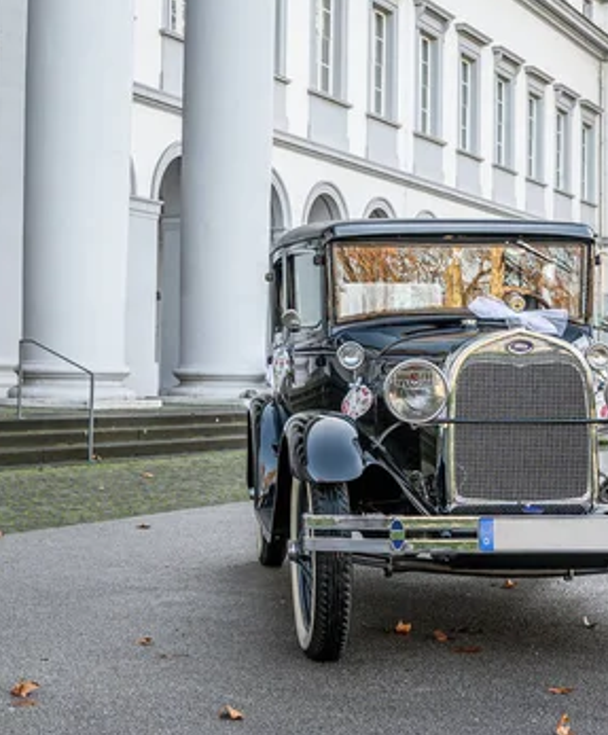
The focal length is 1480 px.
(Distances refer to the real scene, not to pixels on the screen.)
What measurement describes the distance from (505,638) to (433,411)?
1.21 meters

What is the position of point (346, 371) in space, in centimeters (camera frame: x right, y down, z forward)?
(20, 2, 692)

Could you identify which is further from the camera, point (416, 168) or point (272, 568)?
point (416, 168)

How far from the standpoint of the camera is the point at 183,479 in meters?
13.6

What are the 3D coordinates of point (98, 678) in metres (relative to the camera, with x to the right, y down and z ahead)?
(-0.76, 1.15, 5.59)

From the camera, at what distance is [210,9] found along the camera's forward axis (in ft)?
64.4

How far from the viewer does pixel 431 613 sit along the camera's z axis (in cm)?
723

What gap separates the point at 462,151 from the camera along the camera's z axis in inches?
1387

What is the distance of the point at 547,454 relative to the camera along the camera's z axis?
5949 mm

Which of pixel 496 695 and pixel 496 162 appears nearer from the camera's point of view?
pixel 496 695

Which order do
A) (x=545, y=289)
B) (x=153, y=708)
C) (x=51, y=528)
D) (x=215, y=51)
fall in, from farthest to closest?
1. (x=215, y=51)
2. (x=51, y=528)
3. (x=545, y=289)
4. (x=153, y=708)

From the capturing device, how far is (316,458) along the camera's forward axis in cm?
603

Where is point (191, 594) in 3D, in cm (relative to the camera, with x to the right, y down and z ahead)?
(-56, 114, 761)

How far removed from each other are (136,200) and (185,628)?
16.7 metres

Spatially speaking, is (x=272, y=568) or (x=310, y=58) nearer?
(x=272, y=568)

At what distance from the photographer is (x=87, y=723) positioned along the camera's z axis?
16.2ft

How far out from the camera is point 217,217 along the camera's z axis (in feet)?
63.9

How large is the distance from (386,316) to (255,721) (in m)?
2.72

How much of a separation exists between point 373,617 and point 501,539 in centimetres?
157

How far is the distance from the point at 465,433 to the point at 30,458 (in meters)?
8.99

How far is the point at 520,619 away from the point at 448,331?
4.60 feet

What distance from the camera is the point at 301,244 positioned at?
26.1ft

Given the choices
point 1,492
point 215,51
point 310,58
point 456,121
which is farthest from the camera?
point 456,121
